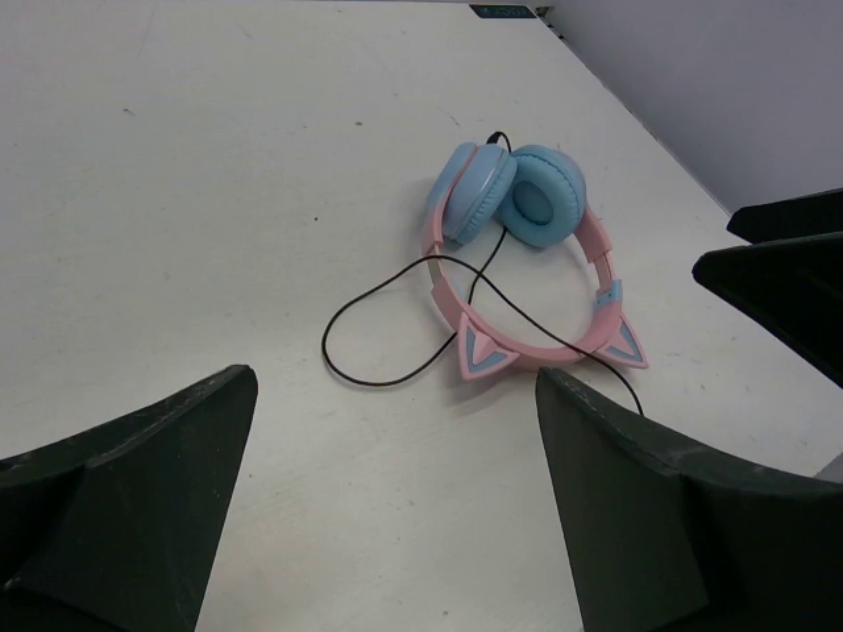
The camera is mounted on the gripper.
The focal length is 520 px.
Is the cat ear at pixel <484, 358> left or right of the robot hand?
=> right
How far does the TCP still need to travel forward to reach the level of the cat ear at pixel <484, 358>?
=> roughly 13.1 cm
